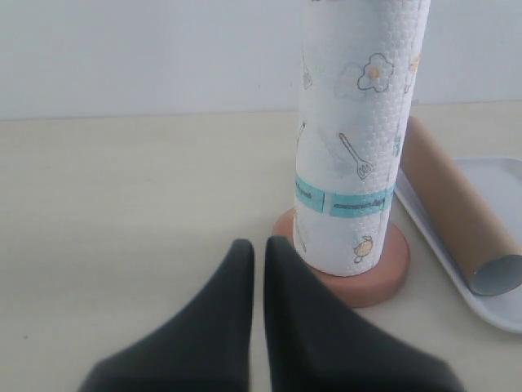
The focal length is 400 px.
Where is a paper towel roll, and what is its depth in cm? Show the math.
Location: (360, 122)
Edges: (299, 133), (404, 139)
Apparent span = √((404 - 299)² + (139 - 133)²) = 105 px
Real span ≈ 7.0 cm
Depth = focal length × real span / apparent span = 400 × 7.0 / 105 = 26.7 cm
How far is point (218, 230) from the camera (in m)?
0.422
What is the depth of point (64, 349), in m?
0.305
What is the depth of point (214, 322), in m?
0.071
